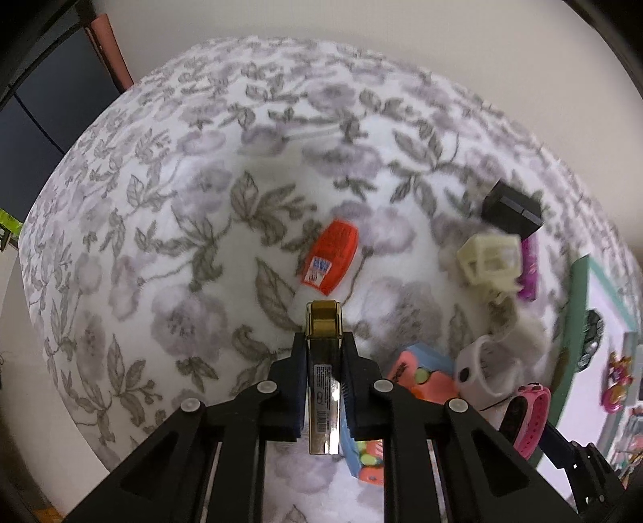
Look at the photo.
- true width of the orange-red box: 2.9cm
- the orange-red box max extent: 5.2cm
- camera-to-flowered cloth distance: 19.2cm
